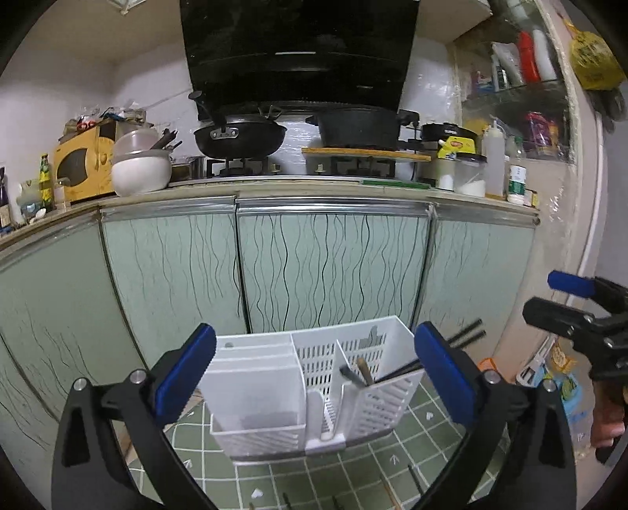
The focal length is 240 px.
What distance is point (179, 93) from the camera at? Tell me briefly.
Relative to the camera, point (179, 93) sits at a depth of 86 centimeters.
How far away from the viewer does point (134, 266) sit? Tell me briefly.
Measured from the camera, point (134, 266) is 55 centimeters away.
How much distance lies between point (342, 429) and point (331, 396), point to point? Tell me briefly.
The Euclidean distance from point (342, 429) to point (331, 396) measures 7 centimeters.
